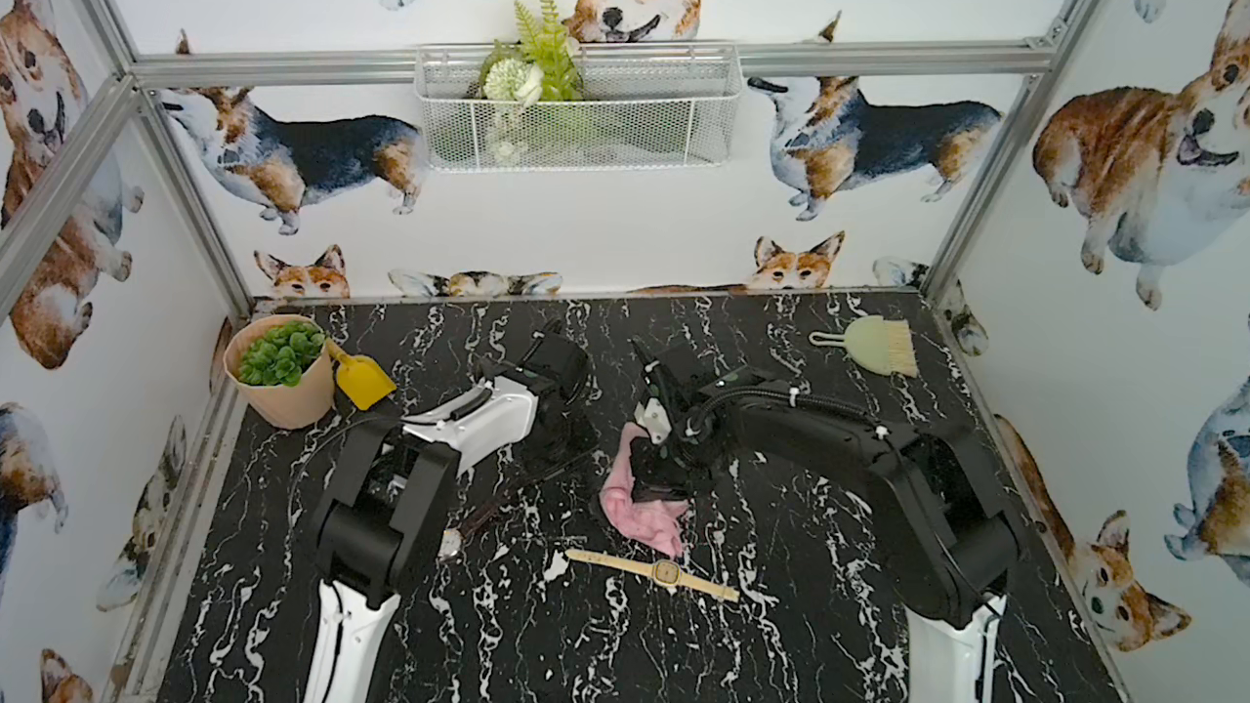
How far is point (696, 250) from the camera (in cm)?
122.4
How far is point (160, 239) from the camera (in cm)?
108.9
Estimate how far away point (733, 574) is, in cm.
92.6
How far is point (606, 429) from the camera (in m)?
1.073
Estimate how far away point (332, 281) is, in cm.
125.3
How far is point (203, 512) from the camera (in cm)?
100.9
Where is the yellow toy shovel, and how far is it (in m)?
(365, 385), 1.118 m
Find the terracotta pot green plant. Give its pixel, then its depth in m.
(283, 366), 0.966 m
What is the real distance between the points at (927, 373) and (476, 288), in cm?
74.8
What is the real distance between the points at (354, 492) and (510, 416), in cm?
17.7
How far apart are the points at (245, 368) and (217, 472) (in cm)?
18.3
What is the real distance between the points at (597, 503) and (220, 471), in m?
0.551
